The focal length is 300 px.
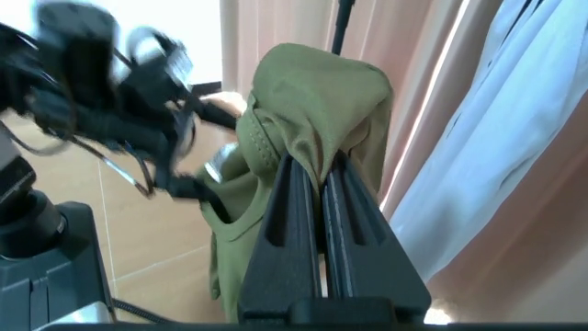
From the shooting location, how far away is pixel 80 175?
1309 mm

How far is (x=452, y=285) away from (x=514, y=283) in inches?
5.75

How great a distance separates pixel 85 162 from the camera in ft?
4.496

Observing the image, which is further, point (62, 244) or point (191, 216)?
point (191, 216)

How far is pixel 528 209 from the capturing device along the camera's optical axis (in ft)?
1.616

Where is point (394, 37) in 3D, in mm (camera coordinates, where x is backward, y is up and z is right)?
(-608, 264, 206)

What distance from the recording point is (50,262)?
433 mm

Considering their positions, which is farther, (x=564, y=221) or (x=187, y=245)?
(x=187, y=245)

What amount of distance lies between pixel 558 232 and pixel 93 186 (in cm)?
150.8

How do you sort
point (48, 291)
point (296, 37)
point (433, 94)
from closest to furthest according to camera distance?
point (48, 291), point (433, 94), point (296, 37)

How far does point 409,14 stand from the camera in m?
0.567

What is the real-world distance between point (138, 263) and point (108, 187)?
432mm

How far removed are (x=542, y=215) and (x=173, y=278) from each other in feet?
3.279

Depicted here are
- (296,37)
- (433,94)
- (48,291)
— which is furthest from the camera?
(296,37)

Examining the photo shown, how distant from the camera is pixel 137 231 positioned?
3.653 feet

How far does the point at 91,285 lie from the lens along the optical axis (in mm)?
422

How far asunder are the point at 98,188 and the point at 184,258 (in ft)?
1.774

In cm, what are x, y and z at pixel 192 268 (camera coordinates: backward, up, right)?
(-102.1, -35.4, -34.8)

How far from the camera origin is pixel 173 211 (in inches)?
46.87

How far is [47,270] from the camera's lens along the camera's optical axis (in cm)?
42.4

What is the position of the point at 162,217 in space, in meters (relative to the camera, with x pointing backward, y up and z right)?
(-1.165, -0.202, -0.516)

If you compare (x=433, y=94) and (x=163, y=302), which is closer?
(x=433, y=94)

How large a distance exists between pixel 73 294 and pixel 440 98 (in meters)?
0.684
